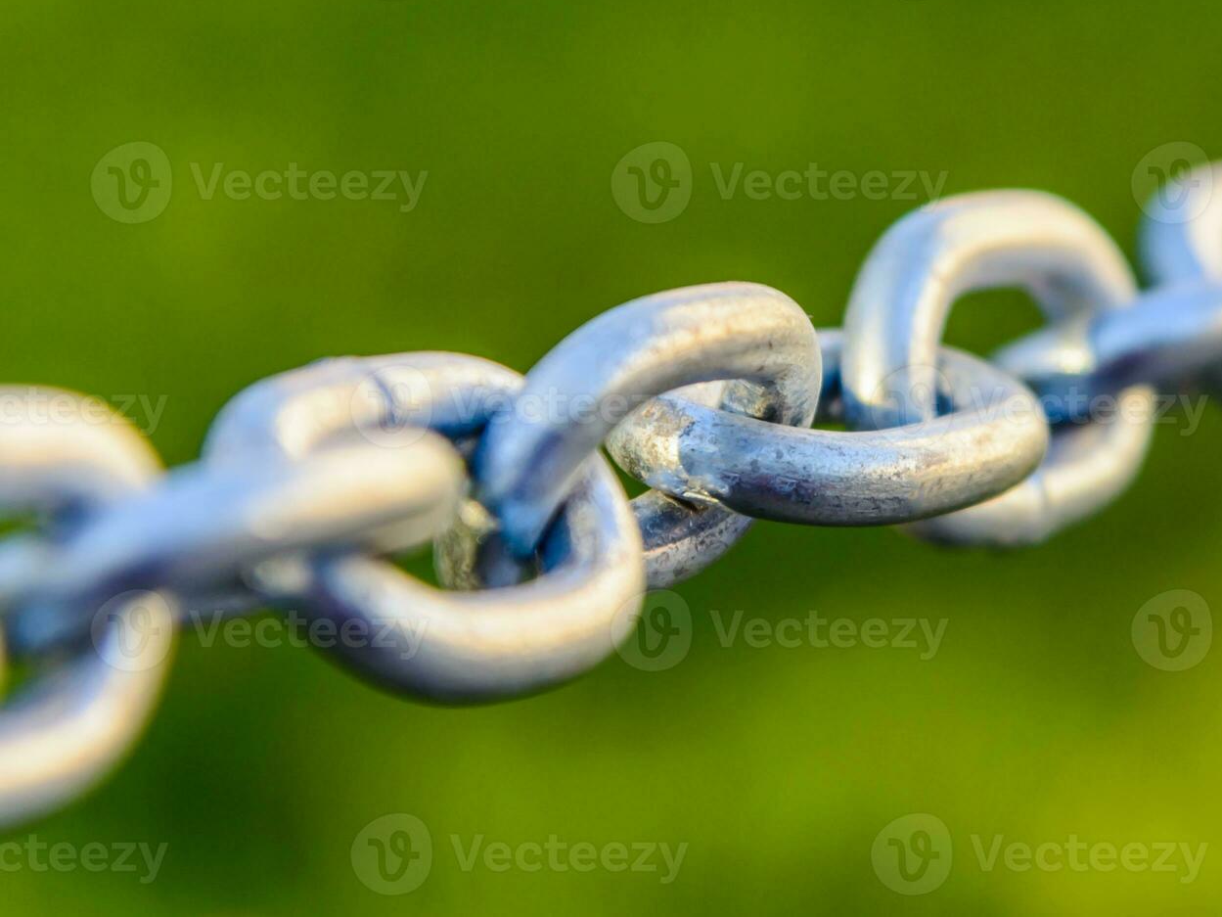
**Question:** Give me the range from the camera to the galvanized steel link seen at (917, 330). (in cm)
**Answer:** 18.9 cm

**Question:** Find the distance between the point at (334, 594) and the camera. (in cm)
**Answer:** 15.5 cm

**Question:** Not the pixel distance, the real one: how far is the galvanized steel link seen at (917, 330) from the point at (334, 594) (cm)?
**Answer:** 5.5 cm

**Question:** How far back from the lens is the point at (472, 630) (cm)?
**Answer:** 15.7 cm

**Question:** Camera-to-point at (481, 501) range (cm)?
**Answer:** 16.6 cm

